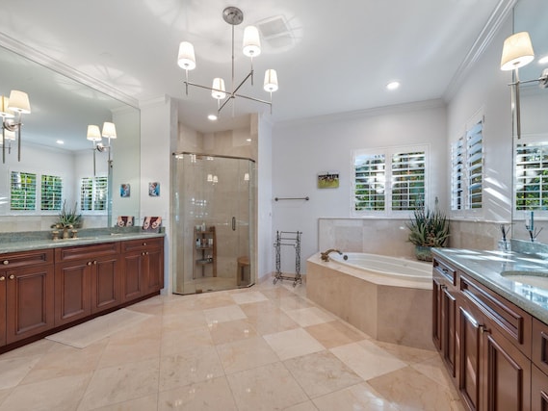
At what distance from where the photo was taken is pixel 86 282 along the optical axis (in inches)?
96.5

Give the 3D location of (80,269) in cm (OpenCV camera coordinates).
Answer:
(-197, 65, 240)

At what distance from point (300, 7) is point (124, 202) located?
126 inches

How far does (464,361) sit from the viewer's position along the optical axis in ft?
4.30

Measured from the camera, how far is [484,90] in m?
2.34

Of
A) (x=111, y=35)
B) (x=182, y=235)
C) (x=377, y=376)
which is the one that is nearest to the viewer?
(x=377, y=376)

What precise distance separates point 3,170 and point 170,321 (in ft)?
7.15

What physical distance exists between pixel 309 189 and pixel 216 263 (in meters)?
2.05

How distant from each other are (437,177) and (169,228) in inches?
155

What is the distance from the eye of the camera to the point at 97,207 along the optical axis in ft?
10.0

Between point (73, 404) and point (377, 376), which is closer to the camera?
point (73, 404)

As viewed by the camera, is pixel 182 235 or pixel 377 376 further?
pixel 182 235

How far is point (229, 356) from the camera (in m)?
1.93

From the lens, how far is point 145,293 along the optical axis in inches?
122

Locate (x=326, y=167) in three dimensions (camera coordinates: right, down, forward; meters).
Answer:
(0.89, -0.65, 4.13)

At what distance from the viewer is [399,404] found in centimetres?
147

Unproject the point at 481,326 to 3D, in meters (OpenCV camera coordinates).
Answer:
(0.96, 0.56, 1.12)

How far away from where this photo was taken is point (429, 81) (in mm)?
2990

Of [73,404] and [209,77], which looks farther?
[209,77]

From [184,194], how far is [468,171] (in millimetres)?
3655

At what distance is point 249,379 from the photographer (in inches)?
65.5

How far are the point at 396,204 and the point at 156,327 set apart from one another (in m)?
3.55

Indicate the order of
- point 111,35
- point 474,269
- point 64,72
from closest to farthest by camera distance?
1. point 474,269
2. point 111,35
3. point 64,72
